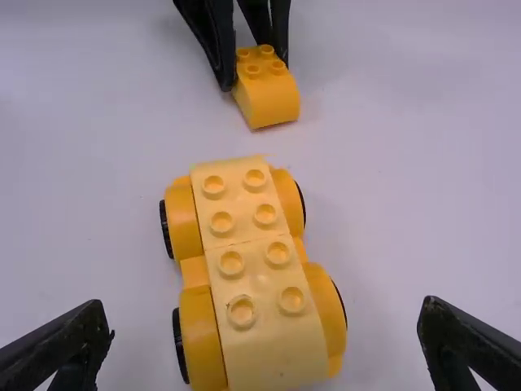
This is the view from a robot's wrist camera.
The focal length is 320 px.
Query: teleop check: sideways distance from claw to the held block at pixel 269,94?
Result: 0.3 cm right
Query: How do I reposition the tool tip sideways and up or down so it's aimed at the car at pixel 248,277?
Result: 0.5 cm left; 0.3 cm up
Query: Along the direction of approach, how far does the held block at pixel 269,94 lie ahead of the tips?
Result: 12.4 cm
